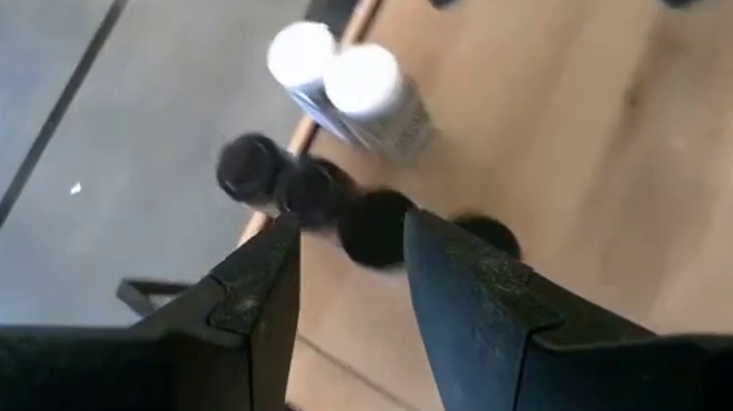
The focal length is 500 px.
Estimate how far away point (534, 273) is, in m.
0.07
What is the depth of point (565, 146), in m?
0.33
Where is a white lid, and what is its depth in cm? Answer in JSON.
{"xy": [304, 43], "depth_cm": 31.2}
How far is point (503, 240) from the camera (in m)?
0.24
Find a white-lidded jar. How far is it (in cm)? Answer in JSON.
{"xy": [371, 92], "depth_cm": 28.3}
